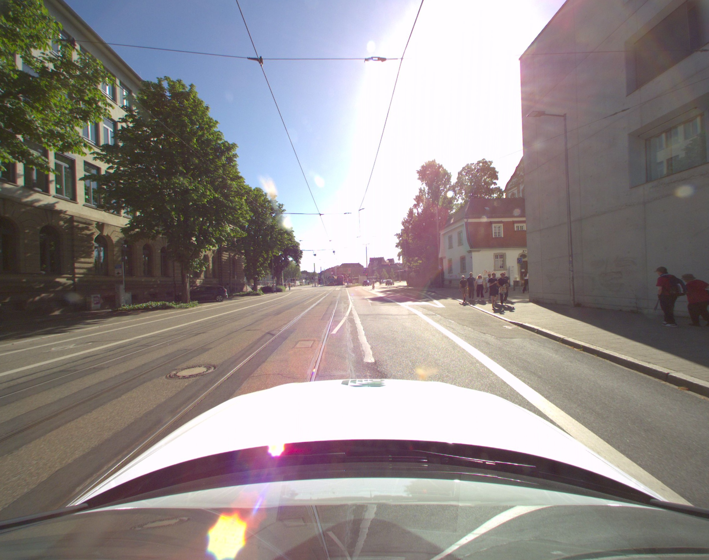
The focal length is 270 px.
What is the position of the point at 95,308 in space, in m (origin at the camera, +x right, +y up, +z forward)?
(-17.79, -2.00, 17.89)

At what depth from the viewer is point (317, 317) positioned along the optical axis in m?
11.2

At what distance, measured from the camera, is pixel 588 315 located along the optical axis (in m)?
9.42

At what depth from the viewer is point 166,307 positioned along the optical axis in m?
18.5

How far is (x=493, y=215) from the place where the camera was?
30197 mm

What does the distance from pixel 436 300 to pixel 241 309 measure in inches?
514

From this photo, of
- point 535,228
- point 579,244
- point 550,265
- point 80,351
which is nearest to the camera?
point 80,351

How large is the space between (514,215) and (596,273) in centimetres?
2209

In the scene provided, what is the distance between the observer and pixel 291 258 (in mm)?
49639

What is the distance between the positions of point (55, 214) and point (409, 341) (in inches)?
891

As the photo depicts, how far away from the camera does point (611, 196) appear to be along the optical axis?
10.2 meters

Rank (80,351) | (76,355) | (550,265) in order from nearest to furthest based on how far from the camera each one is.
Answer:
(76,355)
(80,351)
(550,265)

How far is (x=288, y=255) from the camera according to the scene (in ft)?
158

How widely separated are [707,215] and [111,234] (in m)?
31.5

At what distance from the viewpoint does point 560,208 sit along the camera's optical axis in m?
12.6

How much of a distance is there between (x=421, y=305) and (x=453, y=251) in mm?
21282

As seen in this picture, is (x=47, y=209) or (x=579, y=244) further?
(x=47, y=209)

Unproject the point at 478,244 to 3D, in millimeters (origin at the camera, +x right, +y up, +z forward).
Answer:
(13063, 3655, 29159)

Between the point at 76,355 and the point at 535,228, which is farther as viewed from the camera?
the point at 535,228

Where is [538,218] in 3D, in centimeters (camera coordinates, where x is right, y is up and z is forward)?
(948, 316, 1406)

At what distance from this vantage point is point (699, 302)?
22.6ft

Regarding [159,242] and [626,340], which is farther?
[159,242]

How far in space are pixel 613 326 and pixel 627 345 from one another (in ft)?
7.49
